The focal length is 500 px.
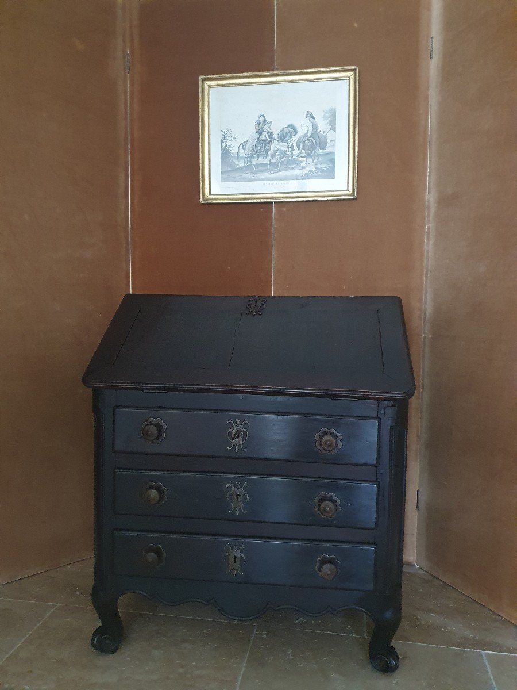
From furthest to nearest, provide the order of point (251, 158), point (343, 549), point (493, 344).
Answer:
point (251, 158) → point (493, 344) → point (343, 549)

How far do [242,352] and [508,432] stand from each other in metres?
1.28

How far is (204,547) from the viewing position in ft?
6.21

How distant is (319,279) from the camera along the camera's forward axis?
8.96ft

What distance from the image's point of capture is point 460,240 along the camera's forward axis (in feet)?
8.09

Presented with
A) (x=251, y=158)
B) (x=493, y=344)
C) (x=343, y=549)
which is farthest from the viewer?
(x=251, y=158)

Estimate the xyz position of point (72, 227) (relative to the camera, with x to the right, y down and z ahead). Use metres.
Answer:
(-0.98, -0.62, 2.66)

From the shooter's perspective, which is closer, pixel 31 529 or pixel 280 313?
pixel 280 313

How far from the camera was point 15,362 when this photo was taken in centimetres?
249

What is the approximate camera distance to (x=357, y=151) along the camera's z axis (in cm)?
264

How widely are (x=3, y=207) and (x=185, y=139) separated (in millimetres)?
1019

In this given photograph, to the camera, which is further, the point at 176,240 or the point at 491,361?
the point at 176,240

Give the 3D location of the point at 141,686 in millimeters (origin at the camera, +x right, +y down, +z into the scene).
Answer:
(-427, 1248, 1836)

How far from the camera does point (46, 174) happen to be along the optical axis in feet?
8.39

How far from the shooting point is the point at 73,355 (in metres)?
2.68

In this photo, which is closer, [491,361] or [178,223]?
[491,361]

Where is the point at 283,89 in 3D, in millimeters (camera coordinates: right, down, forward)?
(133, -1358, 2672)

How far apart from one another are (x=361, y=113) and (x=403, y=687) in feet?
8.52

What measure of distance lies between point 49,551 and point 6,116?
2.19m

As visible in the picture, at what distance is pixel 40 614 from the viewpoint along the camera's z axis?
7.48 feet

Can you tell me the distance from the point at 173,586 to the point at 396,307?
1414mm

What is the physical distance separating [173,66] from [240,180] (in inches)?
28.7

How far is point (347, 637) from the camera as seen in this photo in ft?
7.00
